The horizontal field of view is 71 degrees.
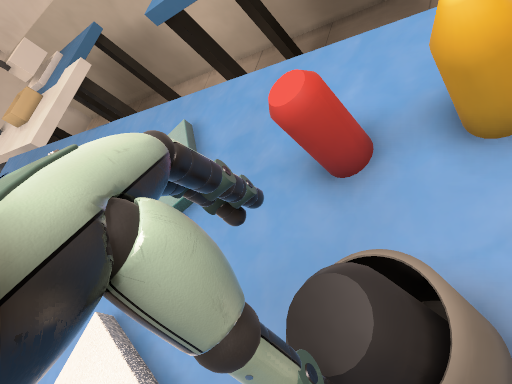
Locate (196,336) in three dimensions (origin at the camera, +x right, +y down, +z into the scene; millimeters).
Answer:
(-14, 33, 81)

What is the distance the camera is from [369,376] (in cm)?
13.2

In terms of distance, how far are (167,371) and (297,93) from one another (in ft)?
1.09

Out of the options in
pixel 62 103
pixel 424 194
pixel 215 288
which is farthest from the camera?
pixel 62 103

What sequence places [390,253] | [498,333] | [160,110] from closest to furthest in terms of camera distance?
[390,253]
[498,333]
[160,110]

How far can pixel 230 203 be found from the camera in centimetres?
17.0

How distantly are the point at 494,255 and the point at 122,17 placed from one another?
2.60 metres

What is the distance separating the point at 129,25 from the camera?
2.38 metres

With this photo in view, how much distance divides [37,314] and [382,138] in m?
0.35

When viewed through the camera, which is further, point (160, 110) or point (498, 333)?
point (160, 110)

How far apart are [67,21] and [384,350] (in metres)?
3.06

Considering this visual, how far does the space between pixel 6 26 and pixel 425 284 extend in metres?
3.91

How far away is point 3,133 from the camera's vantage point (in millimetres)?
2455

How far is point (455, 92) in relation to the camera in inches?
10.26

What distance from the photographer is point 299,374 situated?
0.10m

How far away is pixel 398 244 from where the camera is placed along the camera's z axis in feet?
0.97

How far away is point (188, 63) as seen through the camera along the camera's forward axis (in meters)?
2.56

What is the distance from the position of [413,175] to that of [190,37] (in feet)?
4.11

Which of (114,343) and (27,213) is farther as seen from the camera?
(114,343)

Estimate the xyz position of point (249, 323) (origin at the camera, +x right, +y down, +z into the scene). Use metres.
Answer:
(-0.002, 0.033, 0.091)

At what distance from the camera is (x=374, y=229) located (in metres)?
0.32

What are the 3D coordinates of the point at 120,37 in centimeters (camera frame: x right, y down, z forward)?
(-95.5, -108.9, 253.1)

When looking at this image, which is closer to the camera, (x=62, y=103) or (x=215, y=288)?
(x=215, y=288)
